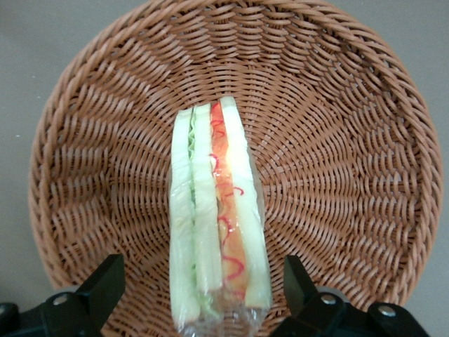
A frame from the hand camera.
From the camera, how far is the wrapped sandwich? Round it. 13 centimeters
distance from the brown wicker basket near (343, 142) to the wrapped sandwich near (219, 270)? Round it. 16 centimeters
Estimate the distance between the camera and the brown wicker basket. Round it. 23 centimeters
